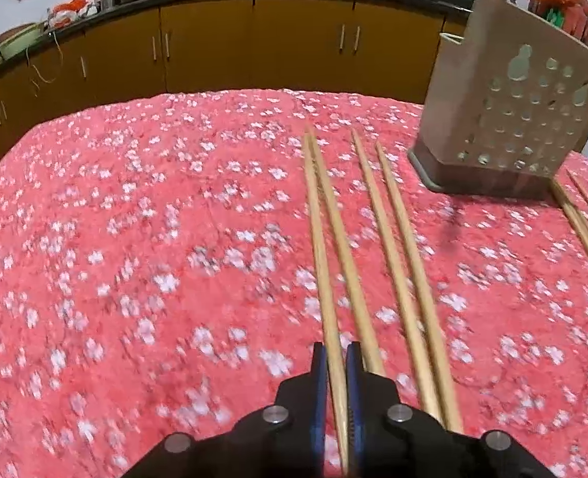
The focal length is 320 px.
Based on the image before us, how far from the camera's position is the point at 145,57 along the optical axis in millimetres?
1083

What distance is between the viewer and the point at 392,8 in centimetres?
97.0

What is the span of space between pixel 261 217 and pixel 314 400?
0.125 metres

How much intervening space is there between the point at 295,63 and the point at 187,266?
4.088 feet

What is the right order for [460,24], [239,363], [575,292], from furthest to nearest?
[460,24], [575,292], [239,363]

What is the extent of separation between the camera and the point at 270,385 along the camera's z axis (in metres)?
0.117

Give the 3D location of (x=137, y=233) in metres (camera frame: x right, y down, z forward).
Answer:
(-0.094, -0.005, 0.175)

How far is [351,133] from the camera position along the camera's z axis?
26.1 cm

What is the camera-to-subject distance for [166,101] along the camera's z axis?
0.315 metres

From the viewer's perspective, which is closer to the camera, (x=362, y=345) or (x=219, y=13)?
(x=362, y=345)

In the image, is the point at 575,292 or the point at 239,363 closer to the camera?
the point at 239,363

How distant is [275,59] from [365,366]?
1300mm

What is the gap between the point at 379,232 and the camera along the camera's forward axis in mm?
177

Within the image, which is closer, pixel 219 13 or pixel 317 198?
pixel 317 198

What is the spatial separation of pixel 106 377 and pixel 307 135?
22.3 cm

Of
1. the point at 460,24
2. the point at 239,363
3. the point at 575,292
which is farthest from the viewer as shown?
the point at 460,24

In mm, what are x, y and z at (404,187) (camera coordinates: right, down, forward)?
(76, -37, 211)

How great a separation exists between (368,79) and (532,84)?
123.0 cm

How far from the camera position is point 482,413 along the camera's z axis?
103 millimetres

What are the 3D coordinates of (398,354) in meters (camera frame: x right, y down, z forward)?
(0.045, 0.050, 0.126)

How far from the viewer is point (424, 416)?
6.5 cm

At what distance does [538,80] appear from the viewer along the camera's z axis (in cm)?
13.8

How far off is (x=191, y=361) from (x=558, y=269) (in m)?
0.228
